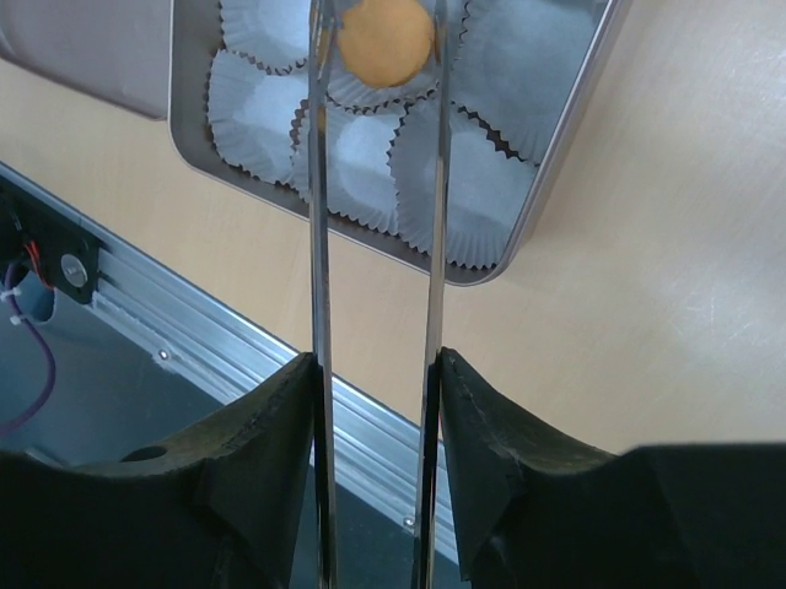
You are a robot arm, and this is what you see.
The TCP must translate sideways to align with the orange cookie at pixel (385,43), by 0.002 metres to the right.
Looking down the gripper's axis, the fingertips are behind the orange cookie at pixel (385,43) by 0.128 metres.
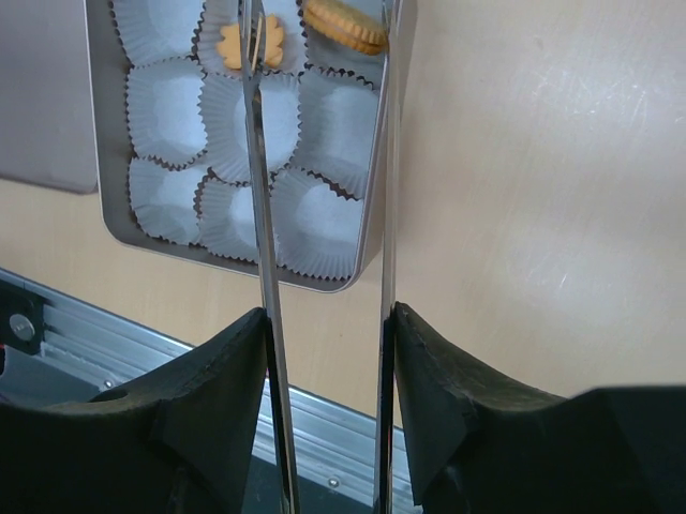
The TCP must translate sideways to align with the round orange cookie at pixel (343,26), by 0.005 metres to the right.
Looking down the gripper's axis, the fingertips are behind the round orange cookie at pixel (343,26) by 0.157 metres.
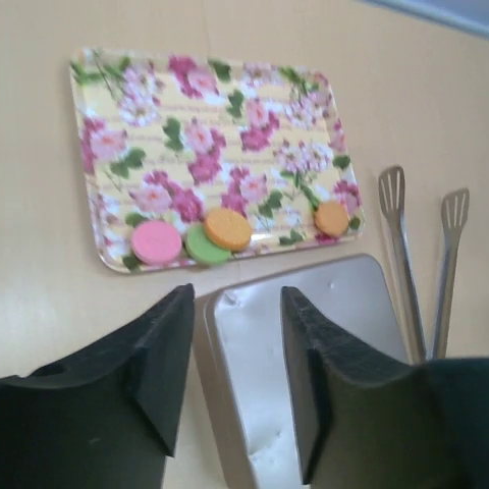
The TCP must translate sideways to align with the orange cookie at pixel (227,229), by 0.017 metres to the left.
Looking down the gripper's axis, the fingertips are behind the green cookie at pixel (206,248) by 0.149 metres.
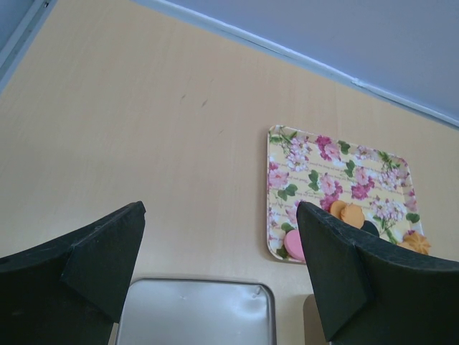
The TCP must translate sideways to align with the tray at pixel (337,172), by 0.187 metres to the right.
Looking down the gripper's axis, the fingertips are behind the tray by 0.223 metres.
